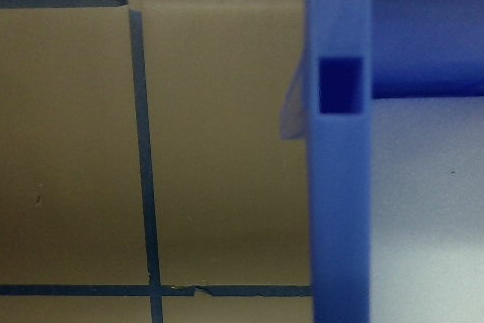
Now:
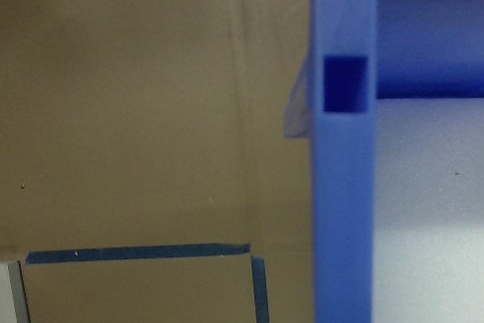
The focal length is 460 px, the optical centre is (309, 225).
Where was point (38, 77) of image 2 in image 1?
out of view
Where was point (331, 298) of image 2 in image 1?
moved
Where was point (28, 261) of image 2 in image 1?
out of view
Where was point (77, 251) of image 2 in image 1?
out of view
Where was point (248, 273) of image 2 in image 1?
[126, 27]
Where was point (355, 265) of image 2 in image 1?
moved
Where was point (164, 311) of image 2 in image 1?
[44, 63]
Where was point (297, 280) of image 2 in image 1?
[172, 35]
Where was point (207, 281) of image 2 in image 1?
[85, 34]
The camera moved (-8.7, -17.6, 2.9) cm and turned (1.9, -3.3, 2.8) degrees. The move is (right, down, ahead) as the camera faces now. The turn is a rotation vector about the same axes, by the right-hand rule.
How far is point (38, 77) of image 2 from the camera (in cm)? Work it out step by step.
Same point in image 1: out of view, so can't triangulate
Estimated depth ≈ 33.9 cm
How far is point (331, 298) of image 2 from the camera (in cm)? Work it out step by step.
Same point in image 1: it moved, so can't triangulate
Estimated depth ≈ 9.7 cm
